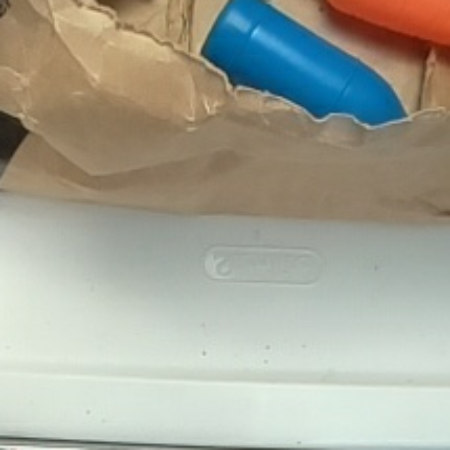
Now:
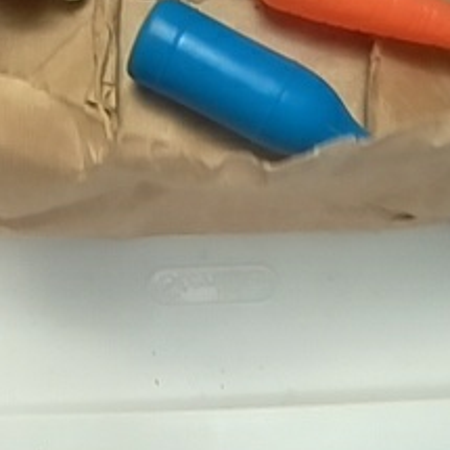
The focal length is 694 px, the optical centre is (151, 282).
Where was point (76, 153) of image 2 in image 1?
[189, 106]
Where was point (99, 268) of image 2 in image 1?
[157, 242]
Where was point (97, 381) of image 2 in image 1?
[147, 349]
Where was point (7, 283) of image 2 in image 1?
[68, 250]
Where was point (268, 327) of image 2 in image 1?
[314, 309]
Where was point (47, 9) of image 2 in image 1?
out of view
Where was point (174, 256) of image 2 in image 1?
[229, 235]
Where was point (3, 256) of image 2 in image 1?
[66, 224]
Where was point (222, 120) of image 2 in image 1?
hidden
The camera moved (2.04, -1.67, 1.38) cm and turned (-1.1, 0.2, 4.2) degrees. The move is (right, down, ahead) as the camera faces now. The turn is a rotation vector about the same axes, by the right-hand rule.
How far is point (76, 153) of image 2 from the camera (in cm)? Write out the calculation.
In image 1: (189, 106)
Lens distortion: small
Corrected for the turn = (189, 106) rotated by (1.1, -0.2, -4.2) degrees = (173, 90)
Disparity in x = 173 - 76 = 97 px
Pixels from centre = 173 - 151 = 22 px
Depth = (focal length × move right - pixels from centre × move ahead) / disparity = (694 × 2.04 - 22 × 1.38) / 97 = (1415.76 - 30.36) / 97 = 1385.4 / 97 = 14.3 cm
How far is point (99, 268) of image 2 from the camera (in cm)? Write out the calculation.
In image 1: (157, 242)
Lens distortion: small
Corrected for the turn = (157, 242) rotated by (1.1, -0.2, -4.2) degrees = (151, 228)
Disparity in x = 151 - 99 = 52 px
Pixels from centre = 151 - 151 = 0 px
Depth = (focal length × move right - pixels from centre × move ahead) / disparity = (694 × 2.04 - 0 × 1.38) / 52 = (1415.76 - 0) / 52 = 1415.76 / 52 = 27.2 cm
